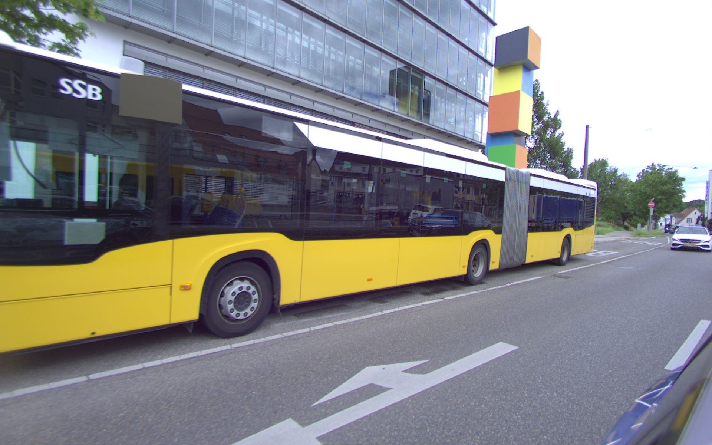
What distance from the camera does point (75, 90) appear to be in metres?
3.40

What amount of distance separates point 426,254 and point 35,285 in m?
5.71

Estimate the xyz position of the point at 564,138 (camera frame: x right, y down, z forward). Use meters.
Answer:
(21.79, -7.82, 37.67)

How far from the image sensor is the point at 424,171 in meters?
6.89

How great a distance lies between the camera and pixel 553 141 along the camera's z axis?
34894mm

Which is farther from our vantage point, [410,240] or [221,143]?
[410,240]

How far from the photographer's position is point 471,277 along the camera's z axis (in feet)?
27.5

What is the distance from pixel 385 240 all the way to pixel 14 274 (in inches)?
183

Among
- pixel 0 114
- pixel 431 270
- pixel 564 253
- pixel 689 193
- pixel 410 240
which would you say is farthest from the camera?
pixel 689 193

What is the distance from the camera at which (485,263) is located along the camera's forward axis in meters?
8.79

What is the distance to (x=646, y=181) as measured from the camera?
4886 cm

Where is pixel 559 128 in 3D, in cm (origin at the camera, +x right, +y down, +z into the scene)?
(2088, -862, 3690)

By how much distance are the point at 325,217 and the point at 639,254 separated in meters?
16.5

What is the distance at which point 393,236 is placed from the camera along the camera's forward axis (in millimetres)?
6304

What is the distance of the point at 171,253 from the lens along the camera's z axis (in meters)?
3.97

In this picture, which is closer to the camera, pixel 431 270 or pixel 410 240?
pixel 410 240

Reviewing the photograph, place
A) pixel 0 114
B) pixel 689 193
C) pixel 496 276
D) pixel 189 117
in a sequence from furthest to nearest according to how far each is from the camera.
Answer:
pixel 689 193 > pixel 496 276 > pixel 189 117 > pixel 0 114

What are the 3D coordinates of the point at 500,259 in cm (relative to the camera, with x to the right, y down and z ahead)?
(373, 98, 920)

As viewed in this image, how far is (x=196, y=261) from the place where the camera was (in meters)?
4.15

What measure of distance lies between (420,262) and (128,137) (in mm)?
5087

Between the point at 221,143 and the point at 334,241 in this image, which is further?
the point at 334,241

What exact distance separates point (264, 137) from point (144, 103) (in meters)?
1.35

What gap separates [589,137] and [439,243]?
1525 inches
